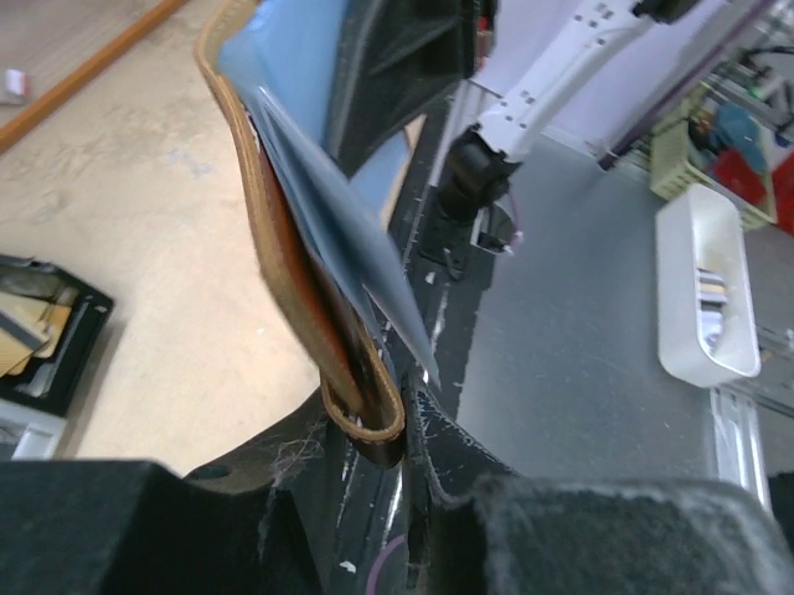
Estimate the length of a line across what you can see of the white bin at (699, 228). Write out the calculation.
Real size ~ 13.6 cm
Opposite edges: (658, 291), (749, 279)
Apparent size = sqrt((749 - 658)**2 + (291 - 279)**2) = 92 px
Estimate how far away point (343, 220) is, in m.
0.10
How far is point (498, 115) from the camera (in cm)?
55.5
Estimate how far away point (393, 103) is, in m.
0.18
